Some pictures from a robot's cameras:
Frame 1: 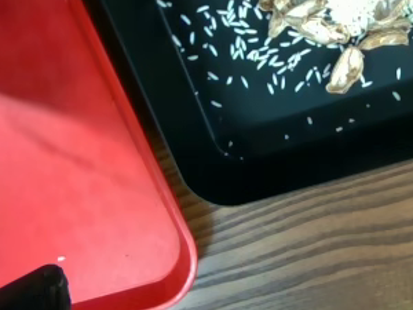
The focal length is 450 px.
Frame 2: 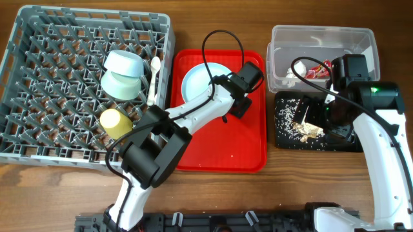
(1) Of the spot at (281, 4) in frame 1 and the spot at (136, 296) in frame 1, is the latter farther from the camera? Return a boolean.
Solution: true
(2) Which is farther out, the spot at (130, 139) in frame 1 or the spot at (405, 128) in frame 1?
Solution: the spot at (130, 139) in frame 1
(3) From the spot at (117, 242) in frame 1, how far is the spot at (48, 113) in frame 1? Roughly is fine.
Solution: roughly 0.09 meters
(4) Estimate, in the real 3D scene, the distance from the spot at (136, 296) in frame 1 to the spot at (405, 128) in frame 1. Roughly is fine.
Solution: roughly 0.21 meters
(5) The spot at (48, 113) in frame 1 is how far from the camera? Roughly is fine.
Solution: roughly 0.28 meters
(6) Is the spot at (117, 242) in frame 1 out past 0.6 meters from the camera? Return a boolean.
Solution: false
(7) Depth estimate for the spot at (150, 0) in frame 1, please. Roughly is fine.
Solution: roughly 0.24 meters
